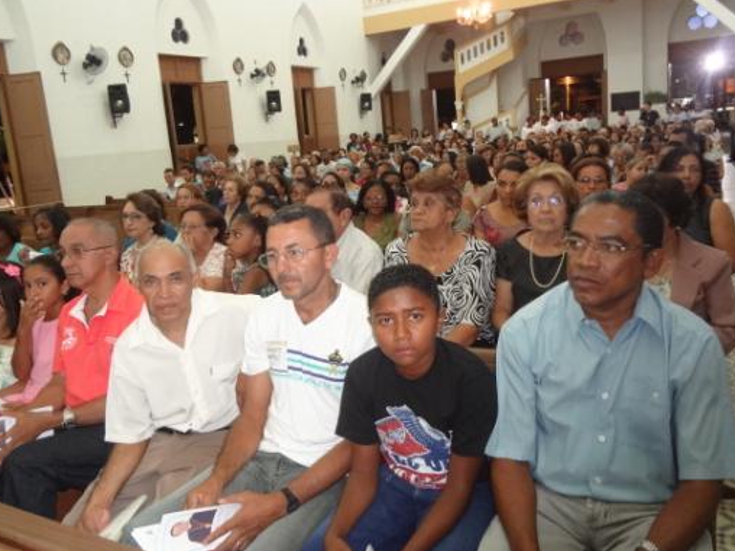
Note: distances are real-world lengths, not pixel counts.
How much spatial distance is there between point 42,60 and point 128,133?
5.58 feet

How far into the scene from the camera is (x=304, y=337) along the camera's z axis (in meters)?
1.99

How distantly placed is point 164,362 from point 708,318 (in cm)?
194

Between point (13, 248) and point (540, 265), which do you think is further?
point (13, 248)

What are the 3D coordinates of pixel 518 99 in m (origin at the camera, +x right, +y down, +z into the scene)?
(4.47, -5.22, 18.81)

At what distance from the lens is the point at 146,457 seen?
221cm

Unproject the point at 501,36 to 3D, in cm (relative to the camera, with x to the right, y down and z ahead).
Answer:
(361, -644, 1716)

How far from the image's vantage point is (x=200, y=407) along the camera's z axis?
2.22 metres

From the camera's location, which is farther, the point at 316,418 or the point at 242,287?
the point at 242,287

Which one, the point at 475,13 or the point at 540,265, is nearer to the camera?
the point at 540,265

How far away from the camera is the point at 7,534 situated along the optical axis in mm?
1047

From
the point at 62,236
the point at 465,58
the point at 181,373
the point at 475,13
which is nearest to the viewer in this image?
the point at 181,373

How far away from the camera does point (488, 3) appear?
46.6 ft

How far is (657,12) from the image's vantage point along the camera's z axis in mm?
16962

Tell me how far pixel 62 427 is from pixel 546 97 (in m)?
18.8

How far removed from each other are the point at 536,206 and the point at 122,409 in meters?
1.80

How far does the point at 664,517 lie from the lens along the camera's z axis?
146 centimetres

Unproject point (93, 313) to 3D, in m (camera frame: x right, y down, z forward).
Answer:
(-1.10, 0.15, 2.55)

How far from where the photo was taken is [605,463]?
5.14 ft

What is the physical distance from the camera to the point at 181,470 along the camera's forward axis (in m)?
2.16

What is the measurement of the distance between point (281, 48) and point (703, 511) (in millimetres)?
14036

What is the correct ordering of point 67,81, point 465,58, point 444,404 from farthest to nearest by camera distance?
point 465,58 > point 67,81 > point 444,404

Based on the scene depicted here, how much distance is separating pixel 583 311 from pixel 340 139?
14.9 m
